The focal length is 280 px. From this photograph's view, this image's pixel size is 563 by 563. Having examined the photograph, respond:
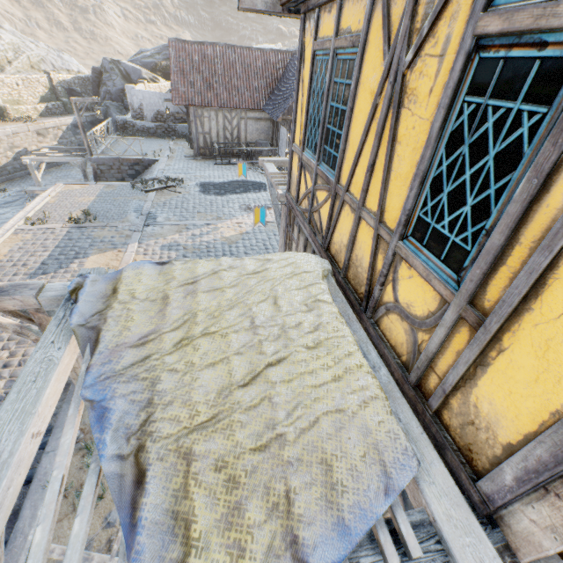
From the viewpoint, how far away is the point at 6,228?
9.72 m

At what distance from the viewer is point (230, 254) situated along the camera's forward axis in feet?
31.2

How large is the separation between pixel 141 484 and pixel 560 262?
2535 mm

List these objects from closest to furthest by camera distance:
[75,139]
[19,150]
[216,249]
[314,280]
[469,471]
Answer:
[469,471] < [314,280] < [216,249] < [19,150] < [75,139]

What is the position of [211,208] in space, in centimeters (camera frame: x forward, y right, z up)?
(1240, -308, 324)

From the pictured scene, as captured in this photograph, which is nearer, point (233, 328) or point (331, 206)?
point (233, 328)

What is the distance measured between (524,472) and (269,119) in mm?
20410

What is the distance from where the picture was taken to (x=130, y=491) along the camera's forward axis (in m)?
1.68

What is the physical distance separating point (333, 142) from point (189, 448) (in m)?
3.58

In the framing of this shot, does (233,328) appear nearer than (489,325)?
No

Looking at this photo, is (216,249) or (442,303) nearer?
(442,303)

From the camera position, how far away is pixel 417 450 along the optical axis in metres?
2.01

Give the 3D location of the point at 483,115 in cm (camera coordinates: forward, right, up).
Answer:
(162, 116, 95)

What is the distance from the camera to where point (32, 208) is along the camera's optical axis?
36.4ft

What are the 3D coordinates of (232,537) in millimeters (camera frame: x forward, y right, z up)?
(1519, -263, -1379)

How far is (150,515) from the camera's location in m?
1.56

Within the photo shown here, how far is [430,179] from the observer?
2039 mm

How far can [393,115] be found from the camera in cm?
235

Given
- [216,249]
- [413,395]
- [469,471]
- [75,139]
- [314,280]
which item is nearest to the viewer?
[469,471]

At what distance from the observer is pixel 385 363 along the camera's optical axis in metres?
2.76

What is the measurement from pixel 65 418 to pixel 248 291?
14.4 feet

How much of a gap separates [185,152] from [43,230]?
12034 mm

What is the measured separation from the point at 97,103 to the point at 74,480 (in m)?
38.5
